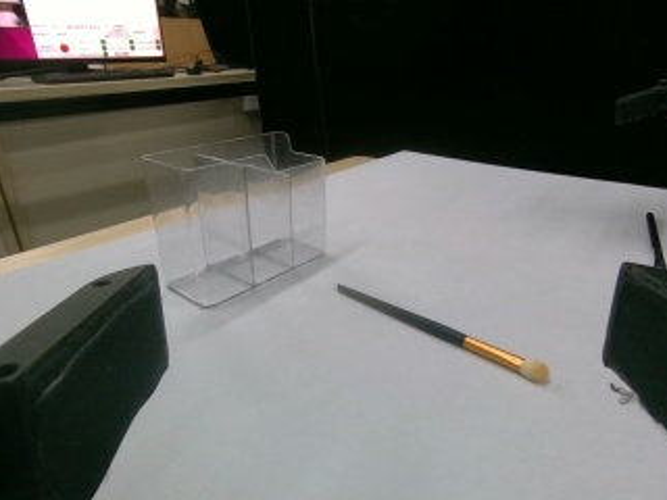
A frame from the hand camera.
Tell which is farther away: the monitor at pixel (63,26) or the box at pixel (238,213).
monitor
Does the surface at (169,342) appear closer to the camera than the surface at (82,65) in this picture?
yes
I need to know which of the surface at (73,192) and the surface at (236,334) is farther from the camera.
surface at (73,192)
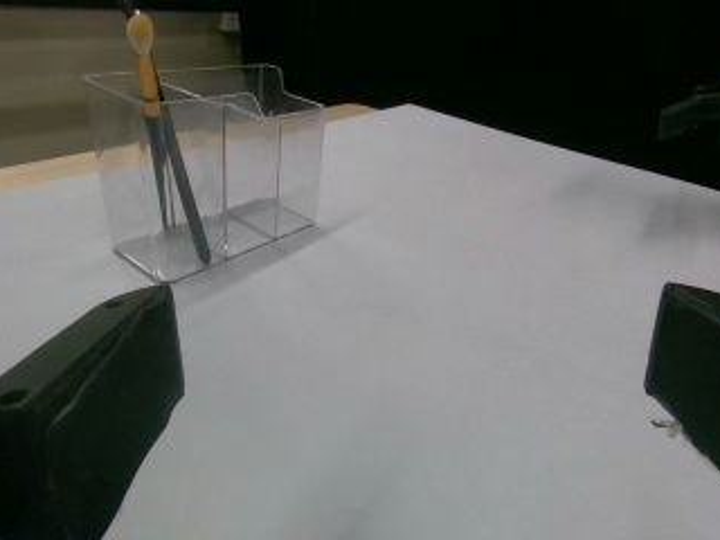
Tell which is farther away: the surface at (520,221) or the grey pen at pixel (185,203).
surface at (520,221)
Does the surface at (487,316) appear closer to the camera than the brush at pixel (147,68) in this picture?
no
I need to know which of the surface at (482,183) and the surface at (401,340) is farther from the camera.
surface at (482,183)
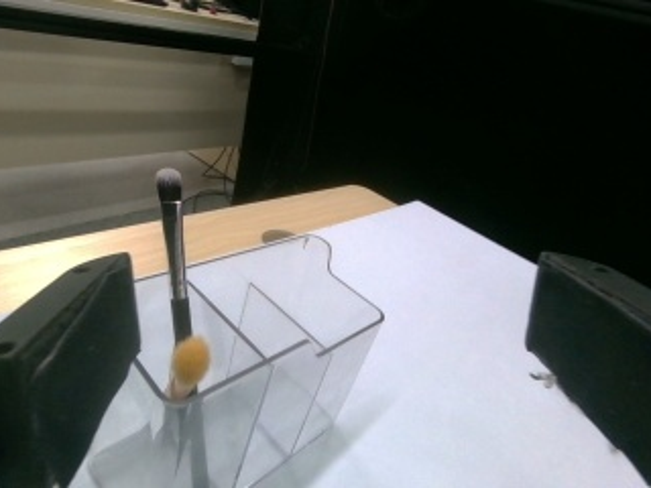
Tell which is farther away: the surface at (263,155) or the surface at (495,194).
surface at (263,155)
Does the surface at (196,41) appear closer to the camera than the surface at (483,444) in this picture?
no
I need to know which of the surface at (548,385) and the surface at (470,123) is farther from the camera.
surface at (470,123)
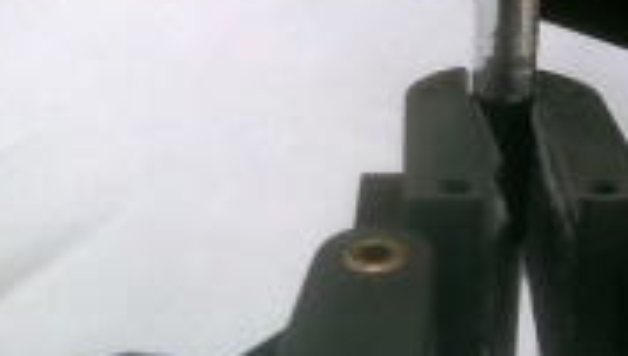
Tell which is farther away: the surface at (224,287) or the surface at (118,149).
surface at (118,149)
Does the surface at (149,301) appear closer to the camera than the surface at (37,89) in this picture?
yes
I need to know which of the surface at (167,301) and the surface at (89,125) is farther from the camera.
surface at (89,125)
